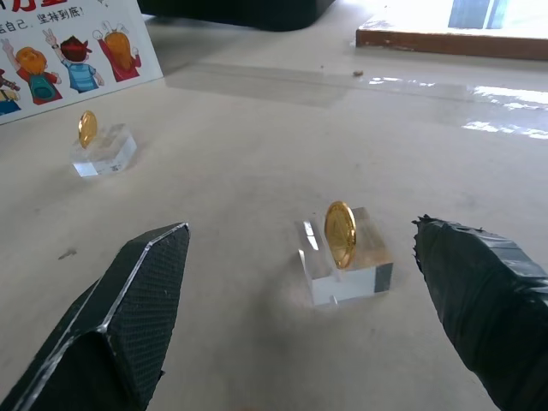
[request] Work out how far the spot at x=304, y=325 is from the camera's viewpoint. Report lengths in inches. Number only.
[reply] 4.8
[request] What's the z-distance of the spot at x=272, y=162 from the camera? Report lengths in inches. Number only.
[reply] 7.6
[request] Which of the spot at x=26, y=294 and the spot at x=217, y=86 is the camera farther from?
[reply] spot at x=217, y=86
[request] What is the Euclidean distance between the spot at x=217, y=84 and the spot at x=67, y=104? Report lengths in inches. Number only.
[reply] 5.7
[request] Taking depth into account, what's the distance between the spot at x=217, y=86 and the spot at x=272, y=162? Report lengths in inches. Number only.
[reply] 4.7
